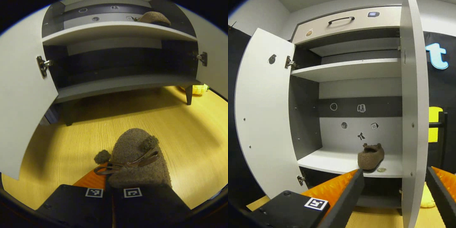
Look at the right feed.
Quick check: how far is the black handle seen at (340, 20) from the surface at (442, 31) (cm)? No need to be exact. approximately 110 cm
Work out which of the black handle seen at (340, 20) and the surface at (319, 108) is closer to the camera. the black handle seen at (340, 20)
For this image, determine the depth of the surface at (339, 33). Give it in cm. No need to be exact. approximately 45 cm
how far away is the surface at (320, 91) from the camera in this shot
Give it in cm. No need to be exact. approximately 82 cm
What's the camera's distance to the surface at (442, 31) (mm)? approximately 793 mm
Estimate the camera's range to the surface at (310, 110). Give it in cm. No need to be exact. approximately 73 cm
